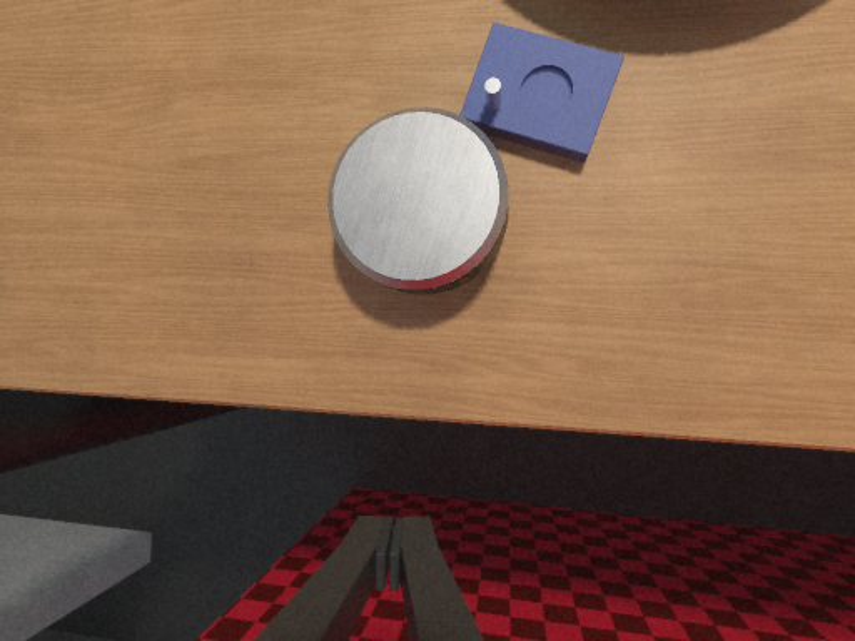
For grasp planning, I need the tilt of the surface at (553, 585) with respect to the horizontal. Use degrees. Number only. 90
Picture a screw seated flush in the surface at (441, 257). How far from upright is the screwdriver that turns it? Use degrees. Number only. 0
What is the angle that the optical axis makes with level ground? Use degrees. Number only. 81
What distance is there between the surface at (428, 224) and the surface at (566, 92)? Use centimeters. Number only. 10
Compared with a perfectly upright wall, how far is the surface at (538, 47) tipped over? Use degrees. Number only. 90
